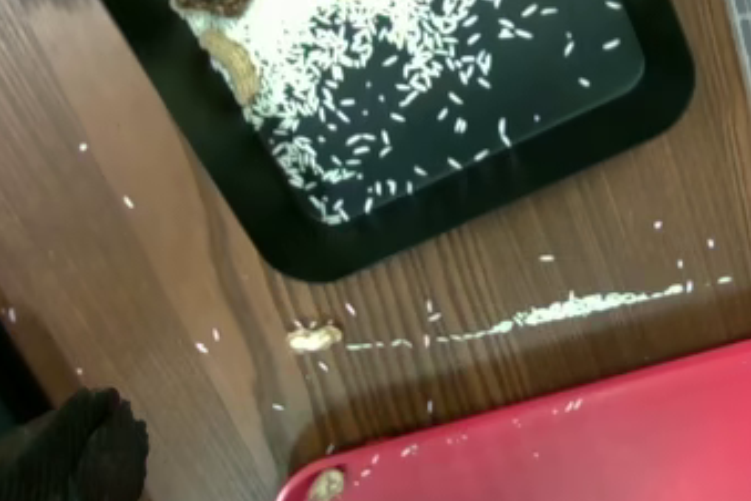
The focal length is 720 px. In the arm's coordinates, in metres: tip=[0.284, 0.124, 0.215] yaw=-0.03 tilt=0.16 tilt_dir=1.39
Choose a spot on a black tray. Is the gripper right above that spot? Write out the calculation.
Black tray: at (439, 105)
Where the gripper would land: (470, 97)
Offset right in the image ≈ -0.013 m
Offset up in the image ≈ -0.004 m
Image right, in the arm's axes = (cos(yaw), sin(yaw)) = (cos(-0.03), sin(-0.03)) = (1.000, -0.030)
Image up, in the arm's axes = (-sin(yaw), cos(yaw)) = (0.030, 1.000)
Move = offset right * image right + offset up * image up = -0.013 * (1.000, -0.030) + (-0.004) * (0.030, 1.000) = (-0.013, -0.004) m
Target = tip + move = (0.284, 0.124) + (-0.013, -0.004) = (0.271, 0.120) m
Length of the move = sqrt((-0.013)^2 + (-0.004)^2) = 0.014 m
Lined up (within 0.02 m)? 0.014 < 0.02, so yes
